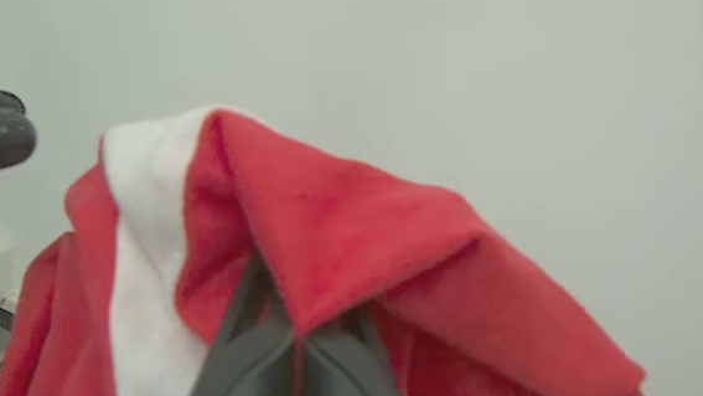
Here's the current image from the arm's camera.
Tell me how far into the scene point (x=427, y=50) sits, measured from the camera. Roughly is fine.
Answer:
598 millimetres
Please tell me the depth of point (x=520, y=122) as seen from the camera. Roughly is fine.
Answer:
581 millimetres
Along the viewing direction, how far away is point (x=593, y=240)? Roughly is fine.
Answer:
581 millimetres
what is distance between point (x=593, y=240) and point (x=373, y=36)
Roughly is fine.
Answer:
289 millimetres
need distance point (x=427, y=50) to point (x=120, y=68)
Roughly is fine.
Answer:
405 millimetres
